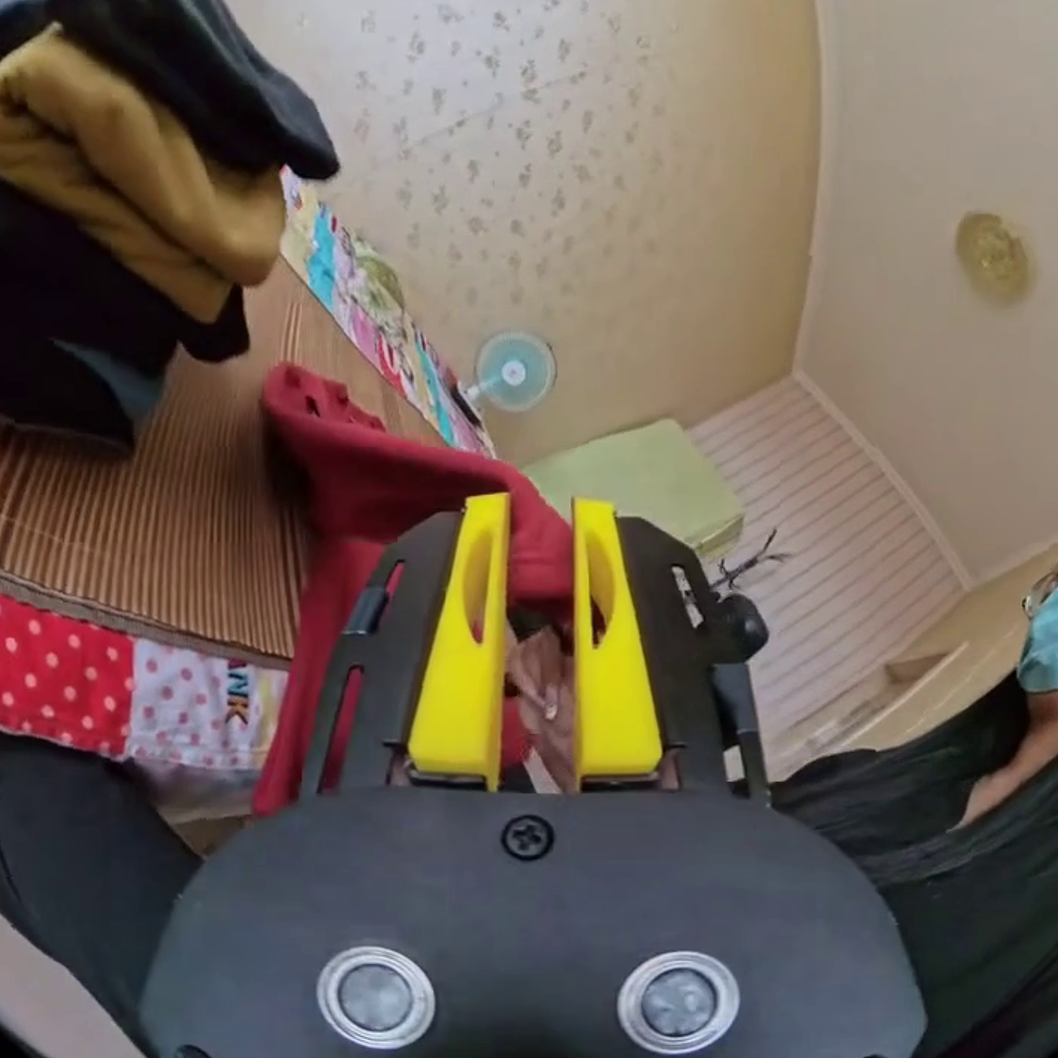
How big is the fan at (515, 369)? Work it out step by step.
Actual size ~ 33.9 cm
Opposite edges: (497, 409), (531, 336)
Apparent size = sqrt((531 - 497)**2 + (409 - 336)**2) = 81 px
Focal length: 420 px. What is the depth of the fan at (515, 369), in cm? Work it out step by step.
Depth = focal length * actual size / apparent size = 420 * 33.9 / 81 = 175.8 cm
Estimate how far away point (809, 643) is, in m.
2.271
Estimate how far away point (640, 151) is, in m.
1.309
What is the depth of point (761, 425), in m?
2.821
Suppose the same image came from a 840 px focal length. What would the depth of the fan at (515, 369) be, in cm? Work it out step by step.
Depth = focal length * actual size / apparent size = 840 * 33.9 / 81 = 351.6 cm
